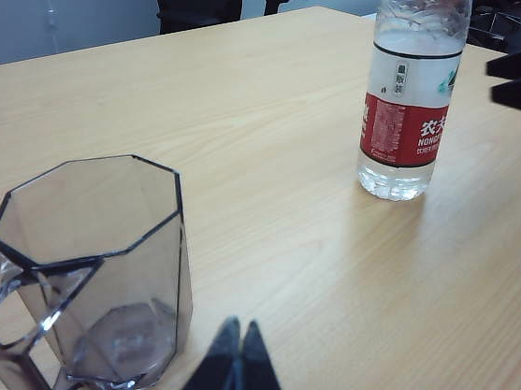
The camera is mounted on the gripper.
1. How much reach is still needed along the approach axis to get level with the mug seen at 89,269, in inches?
roughly 2.1 inches
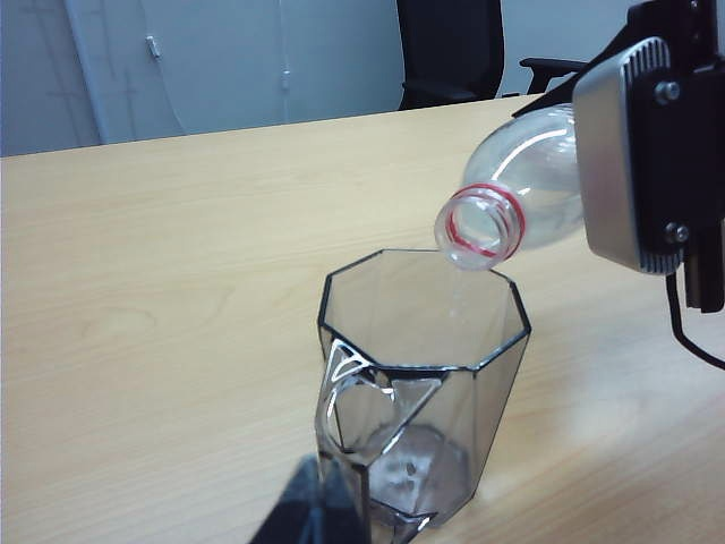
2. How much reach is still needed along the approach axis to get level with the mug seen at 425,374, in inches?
roughly 2.4 inches
